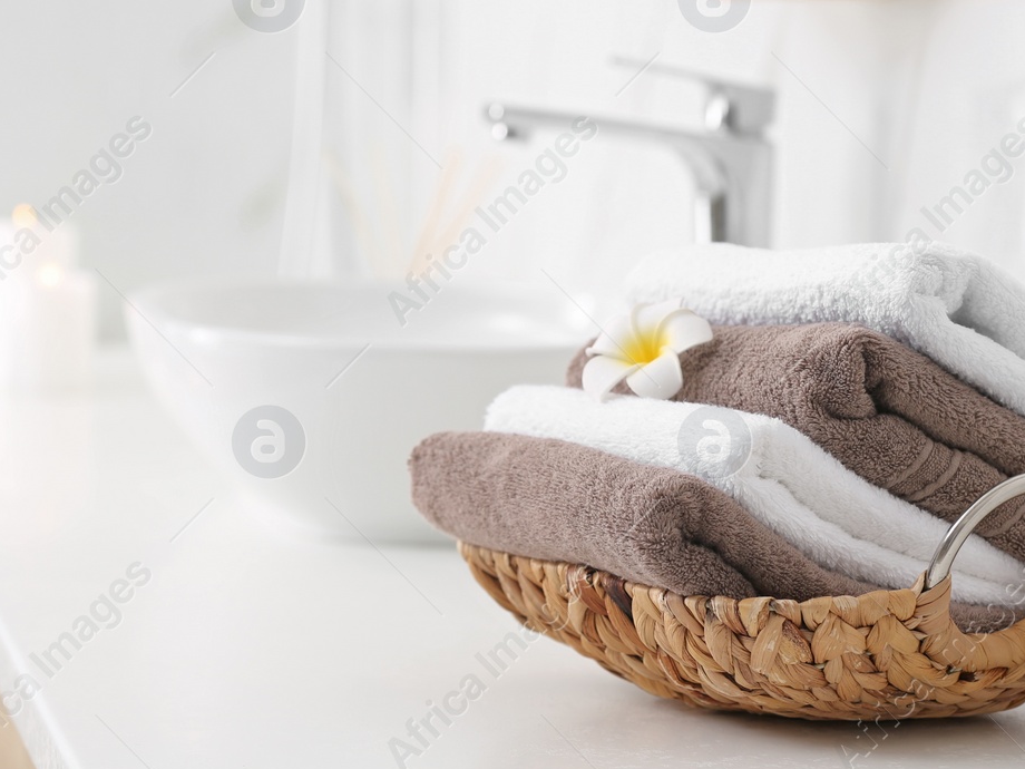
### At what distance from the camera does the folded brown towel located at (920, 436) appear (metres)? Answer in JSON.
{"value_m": 1.169}

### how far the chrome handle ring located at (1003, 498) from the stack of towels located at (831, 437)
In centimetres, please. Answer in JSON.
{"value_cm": 8.6}

